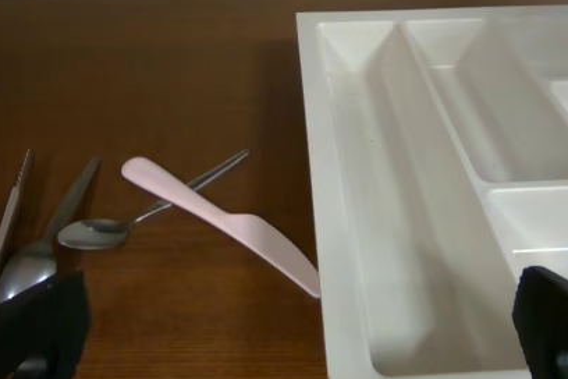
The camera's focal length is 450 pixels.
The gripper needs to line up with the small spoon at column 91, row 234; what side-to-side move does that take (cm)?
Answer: Close to 13.2 cm to the left.
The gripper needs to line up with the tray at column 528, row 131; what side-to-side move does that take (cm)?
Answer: Close to 16.7 cm to the right.
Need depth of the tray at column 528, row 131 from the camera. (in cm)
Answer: Maybe 33.7 cm.
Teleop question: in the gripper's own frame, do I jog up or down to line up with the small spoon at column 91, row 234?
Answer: Move down.
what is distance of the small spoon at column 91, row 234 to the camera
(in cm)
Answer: Its depth is about 27.8 cm.
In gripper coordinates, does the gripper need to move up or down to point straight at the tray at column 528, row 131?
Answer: You'd move down.
